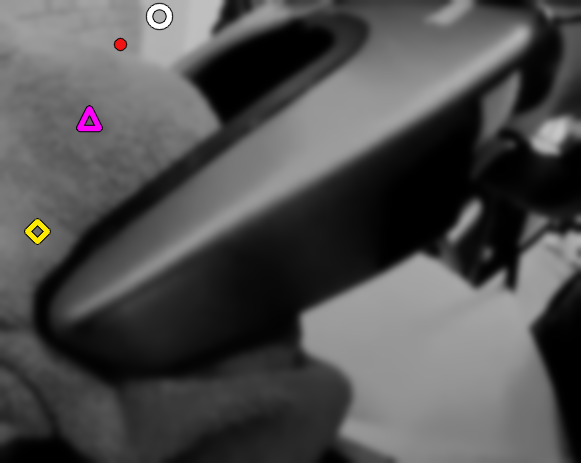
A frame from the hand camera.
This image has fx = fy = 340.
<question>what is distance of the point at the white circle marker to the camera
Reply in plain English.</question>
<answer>The camera is 119.7 centimetres from the point at the white circle marker.</answer>
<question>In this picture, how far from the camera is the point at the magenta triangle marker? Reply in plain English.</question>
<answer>It's roughly 4.4 centimetres from the lens.</answer>
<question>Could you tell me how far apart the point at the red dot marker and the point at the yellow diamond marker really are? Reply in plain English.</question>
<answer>approx 134.2 centimetres</answer>
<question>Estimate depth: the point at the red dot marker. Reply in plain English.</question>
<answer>About 105.4 centimetres.</answer>
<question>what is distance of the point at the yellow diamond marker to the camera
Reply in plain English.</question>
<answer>The point at the yellow diamond marker sits about 4.2 centimetres away.</answer>
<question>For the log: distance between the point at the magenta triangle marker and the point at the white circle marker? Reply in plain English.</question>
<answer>Looks like 151.0 centimetres.</answer>
